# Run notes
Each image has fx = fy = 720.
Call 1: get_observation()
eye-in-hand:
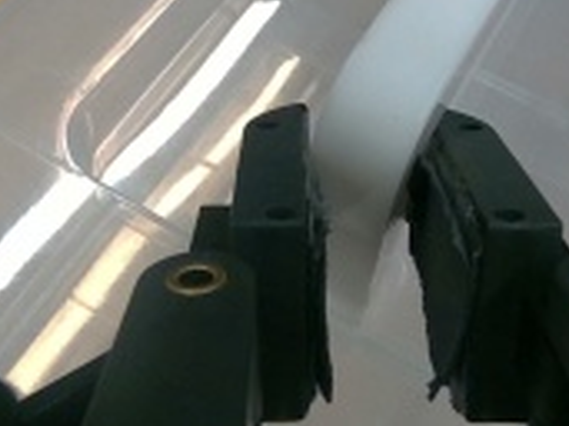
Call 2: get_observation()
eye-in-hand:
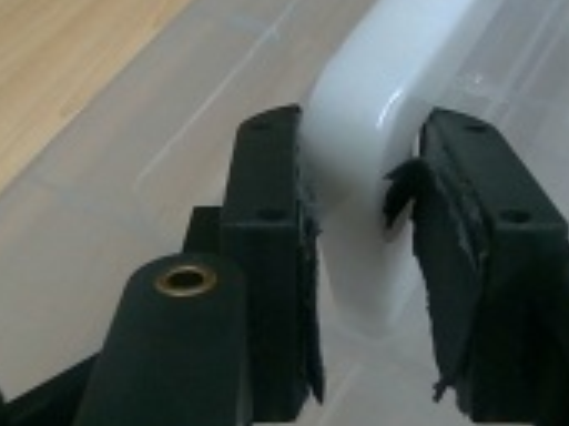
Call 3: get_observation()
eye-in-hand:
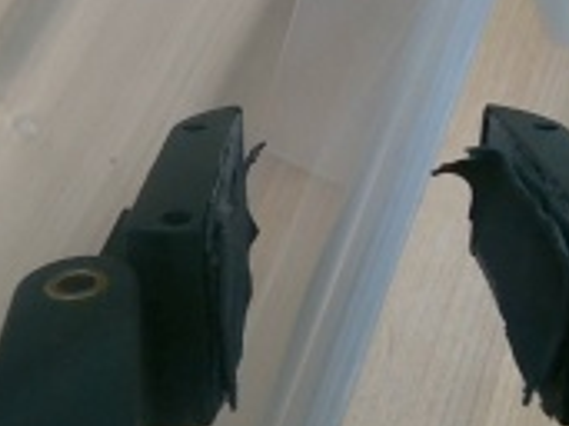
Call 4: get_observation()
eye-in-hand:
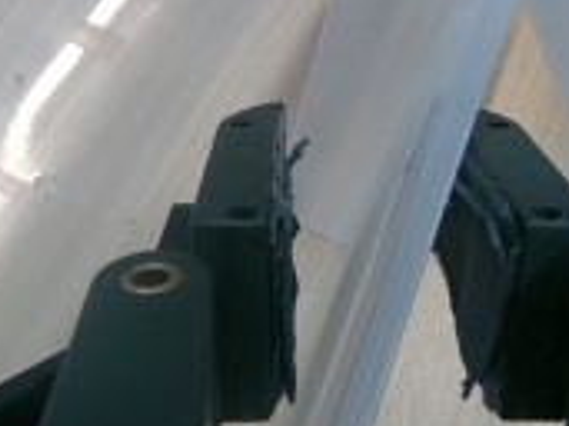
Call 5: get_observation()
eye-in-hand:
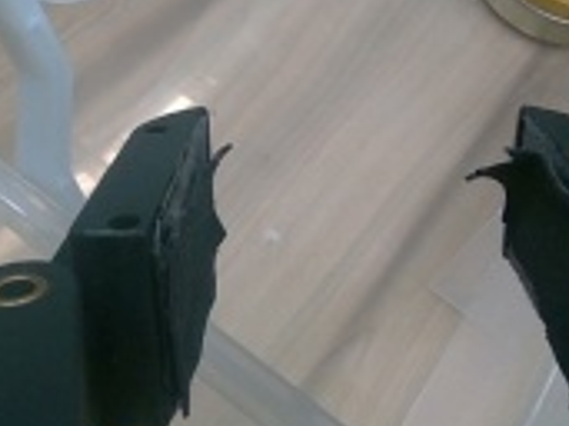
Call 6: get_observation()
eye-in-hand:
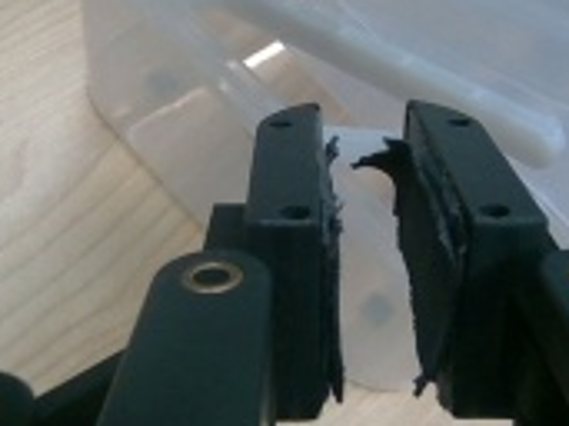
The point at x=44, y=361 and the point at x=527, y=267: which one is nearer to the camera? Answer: The point at x=527, y=267
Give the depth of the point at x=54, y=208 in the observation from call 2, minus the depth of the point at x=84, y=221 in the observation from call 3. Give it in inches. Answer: 7.5 in
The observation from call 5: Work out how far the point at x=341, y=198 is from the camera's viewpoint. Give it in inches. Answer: 10.2 in
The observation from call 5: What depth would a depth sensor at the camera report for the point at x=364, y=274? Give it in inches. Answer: 9.7 in
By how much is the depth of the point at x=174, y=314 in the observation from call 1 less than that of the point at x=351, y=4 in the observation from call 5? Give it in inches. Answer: 9.3 in
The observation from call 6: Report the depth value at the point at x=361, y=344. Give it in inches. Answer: 10.2 in
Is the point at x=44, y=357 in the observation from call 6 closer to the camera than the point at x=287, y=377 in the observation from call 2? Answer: Nope
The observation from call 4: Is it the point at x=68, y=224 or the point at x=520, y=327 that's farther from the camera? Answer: The point at x=68, y=224
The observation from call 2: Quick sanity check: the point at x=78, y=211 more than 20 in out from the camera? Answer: Nope
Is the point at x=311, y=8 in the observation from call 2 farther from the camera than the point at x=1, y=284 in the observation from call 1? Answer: Yep
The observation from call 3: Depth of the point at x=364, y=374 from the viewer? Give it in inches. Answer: 6.8 in
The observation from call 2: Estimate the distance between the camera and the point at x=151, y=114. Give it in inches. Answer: 15.3 in
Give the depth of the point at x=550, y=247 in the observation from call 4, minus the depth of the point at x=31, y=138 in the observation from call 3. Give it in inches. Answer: -3.8 in
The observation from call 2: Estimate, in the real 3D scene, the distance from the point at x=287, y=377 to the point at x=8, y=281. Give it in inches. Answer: 11.3 in
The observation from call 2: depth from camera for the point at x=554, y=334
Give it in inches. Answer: 3.1 in
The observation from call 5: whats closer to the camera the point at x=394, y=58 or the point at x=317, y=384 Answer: The point at x=317, y=384
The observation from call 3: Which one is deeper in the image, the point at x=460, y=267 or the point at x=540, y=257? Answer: The point at x=460, y=267
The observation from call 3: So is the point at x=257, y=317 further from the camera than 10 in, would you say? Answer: Nope
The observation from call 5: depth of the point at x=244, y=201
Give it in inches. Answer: 9.9 in
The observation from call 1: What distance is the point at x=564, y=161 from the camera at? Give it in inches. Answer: 13.2 in
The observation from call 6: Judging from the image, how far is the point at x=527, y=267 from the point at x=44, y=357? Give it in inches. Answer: 7.6 in
